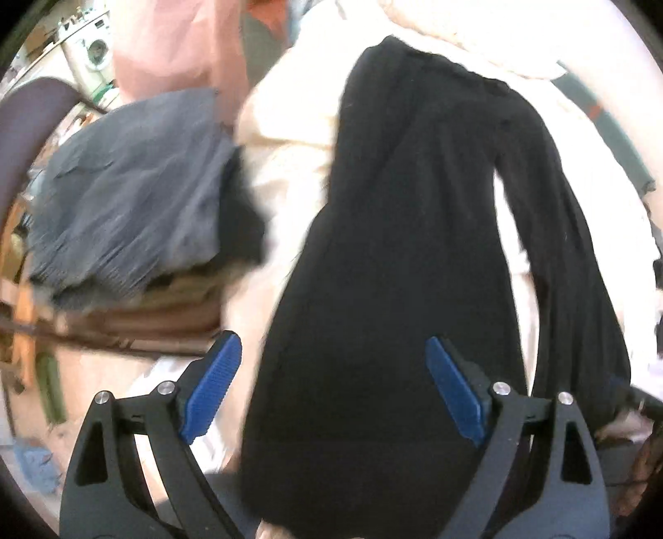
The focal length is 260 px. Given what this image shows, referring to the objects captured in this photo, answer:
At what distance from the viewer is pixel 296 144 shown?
315 mm

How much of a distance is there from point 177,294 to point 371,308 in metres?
0.222

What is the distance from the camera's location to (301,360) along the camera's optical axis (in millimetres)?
231

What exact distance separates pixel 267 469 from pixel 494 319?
30.6 cm

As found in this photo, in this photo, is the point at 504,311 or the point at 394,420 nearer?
the point at 394,420

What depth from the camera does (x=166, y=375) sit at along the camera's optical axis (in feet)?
1.584

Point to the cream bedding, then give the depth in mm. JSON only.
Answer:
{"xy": [290, 174], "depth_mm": 301}

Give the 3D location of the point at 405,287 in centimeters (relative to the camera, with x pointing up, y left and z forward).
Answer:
(-2.3, -7.7, 26.2)

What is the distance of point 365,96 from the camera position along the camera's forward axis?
340 millimetres

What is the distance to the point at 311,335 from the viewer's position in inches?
9.35

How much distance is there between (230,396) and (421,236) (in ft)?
0.941

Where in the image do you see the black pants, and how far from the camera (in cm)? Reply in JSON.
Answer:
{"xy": [394, 257], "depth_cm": 27.1}

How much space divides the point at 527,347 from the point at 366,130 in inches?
14.81

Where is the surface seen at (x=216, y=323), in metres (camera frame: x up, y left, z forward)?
(-0.070, 0.142, 0.282)

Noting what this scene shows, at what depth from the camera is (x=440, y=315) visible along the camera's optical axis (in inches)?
10.11

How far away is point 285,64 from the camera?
30.8 centimetres

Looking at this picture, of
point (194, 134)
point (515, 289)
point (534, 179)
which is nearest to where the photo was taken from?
point (194, 134)

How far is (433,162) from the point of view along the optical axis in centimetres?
33.2

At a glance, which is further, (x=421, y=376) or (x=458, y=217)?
(x=458, y=217)
